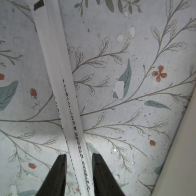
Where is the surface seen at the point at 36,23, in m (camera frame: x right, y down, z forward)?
(-0.048, -0.055, 0.084)

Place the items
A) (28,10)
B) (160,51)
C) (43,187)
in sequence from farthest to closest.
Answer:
(160,51)
(28,10)
(43,187)

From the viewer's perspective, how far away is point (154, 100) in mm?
124

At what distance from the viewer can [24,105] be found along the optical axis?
9.6 cm

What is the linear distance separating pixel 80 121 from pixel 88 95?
25mm

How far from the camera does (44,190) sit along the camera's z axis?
0.058 meters

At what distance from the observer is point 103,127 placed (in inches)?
4.67

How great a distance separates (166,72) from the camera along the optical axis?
12.0cm

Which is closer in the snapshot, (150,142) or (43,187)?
(43,187)

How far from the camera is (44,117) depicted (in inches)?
4.03

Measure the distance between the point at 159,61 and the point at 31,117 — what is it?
12.7cm

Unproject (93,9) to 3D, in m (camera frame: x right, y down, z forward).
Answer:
(-0.004, -0.067, 0.093)

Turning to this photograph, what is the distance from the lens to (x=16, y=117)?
0.319 ft

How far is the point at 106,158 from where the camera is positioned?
127mm

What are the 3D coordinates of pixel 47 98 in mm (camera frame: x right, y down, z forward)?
(-45, 0, 99)

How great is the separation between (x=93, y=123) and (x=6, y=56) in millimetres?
93

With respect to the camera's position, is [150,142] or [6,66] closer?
[6,66]

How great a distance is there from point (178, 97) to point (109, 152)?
87 mm

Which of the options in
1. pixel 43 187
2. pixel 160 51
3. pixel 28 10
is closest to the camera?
pixel 43 187

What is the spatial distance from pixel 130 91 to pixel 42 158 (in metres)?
0.105

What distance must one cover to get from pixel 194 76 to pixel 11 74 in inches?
6.62

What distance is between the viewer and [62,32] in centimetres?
9.0

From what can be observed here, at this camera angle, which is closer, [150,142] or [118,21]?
[118,21]
